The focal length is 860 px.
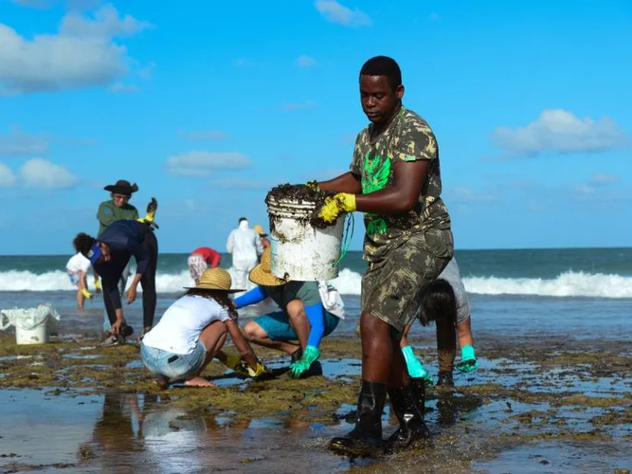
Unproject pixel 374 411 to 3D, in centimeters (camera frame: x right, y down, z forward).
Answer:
(31, 93, 456)

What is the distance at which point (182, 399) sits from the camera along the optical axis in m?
6.69

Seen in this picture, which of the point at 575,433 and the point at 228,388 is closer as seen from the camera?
the point at 575,433

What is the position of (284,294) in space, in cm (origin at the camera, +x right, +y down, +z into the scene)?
(-29, 54, 800)

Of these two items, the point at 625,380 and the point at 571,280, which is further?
the point at 571,280

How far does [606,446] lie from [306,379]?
10.7 feet

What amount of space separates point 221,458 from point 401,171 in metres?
1.81

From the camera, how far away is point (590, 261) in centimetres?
5892

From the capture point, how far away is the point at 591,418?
18.8 feet

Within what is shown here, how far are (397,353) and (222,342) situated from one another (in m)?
2.78

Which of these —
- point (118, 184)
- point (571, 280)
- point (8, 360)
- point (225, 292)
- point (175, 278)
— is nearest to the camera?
point (225, 292)

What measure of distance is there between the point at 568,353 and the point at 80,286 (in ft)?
41.3

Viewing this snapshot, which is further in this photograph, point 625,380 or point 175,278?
point 175,278

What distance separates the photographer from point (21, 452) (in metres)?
4.79

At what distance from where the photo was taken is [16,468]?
4362 millimetres

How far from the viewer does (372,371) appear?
4587 millimetres

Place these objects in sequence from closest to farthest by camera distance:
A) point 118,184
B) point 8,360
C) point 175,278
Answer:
point 8,360
point 118,184
point 175,278

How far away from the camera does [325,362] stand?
9.17 metres

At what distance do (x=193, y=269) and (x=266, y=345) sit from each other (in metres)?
6.27

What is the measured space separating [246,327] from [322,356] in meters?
1.64

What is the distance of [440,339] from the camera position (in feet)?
24.2

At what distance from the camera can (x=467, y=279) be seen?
1430 inches

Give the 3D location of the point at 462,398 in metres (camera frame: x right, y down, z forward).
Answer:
(1.14, 1.26, 6.67)
